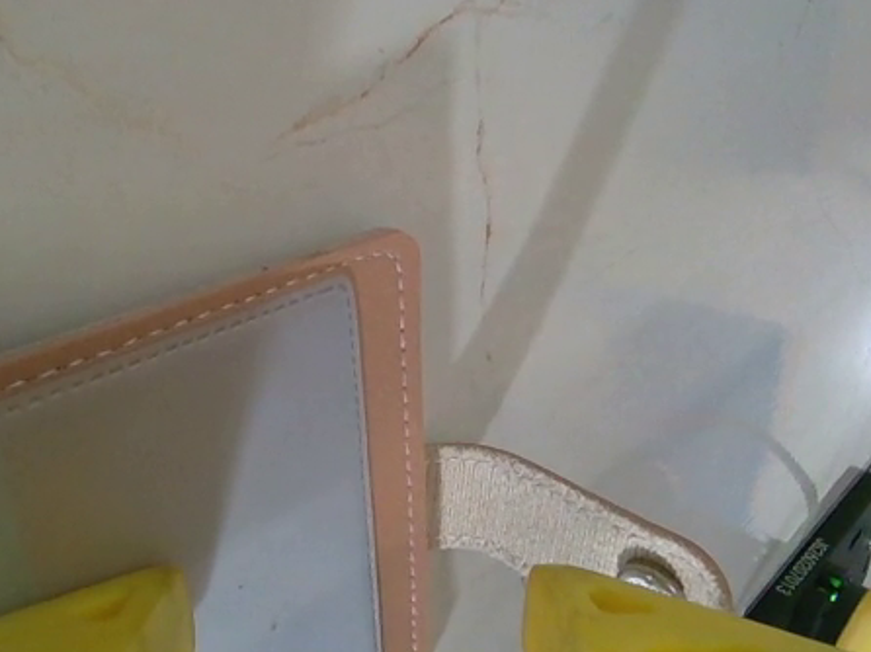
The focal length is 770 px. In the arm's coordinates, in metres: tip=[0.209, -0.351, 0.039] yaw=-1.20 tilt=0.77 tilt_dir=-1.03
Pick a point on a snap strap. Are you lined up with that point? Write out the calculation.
Snap strap: pixel (549, 518)
Going straight down, the gripper lands at: (284, 554)
Offset right in the picture ~ 0.039 m
Offset up in the picture ~ -0.004 m
Picture right, in the arm's axes = (cos(yaw), sin(yaw)) = (cos(-1.20), sin(-1.20)) = (0.362, -0.932)
Picture up, in the arm's axes = (-sin(yaw), cos(yaw)) = (0.932, 0.362)
Move = offset right * picture right + offset up * picture up = 0.039 * (0.362, -0.932) + (-0.004) * (0.932, 0.362) = (0.010, -0.038) m
Target = tip + move = (0.209, -0.351) + (0.010, -0.038) = (0.219, -0.389) m
Length of the move = sqrt(0.010**2 + (-0.038)**2) = 0.039 m
Lined up (within 0.02 m)? 0.039 >= 0.02, so no
